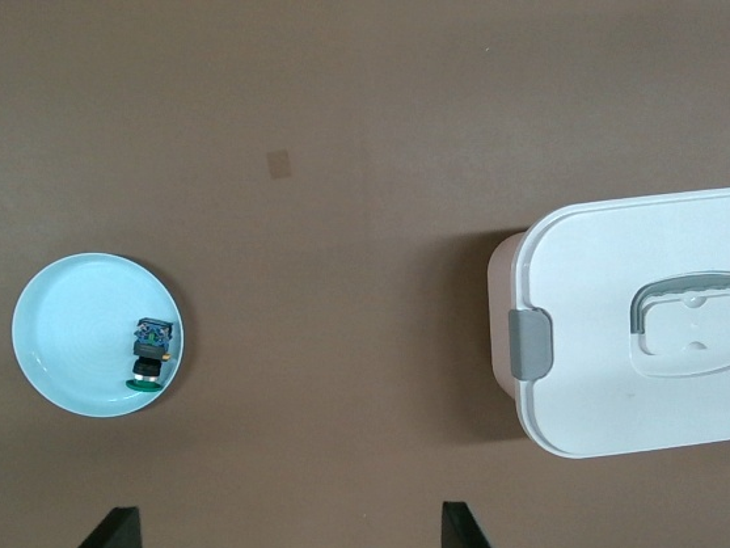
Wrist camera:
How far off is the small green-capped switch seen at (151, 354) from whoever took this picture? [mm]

Looks like 556 millimetres.

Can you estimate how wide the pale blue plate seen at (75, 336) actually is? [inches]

7.3 inches, roughly.

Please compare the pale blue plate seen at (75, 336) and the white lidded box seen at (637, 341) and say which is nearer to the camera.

The white lidded box, by the look of it.

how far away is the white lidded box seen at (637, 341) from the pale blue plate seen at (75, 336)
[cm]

~58.3 centimetres

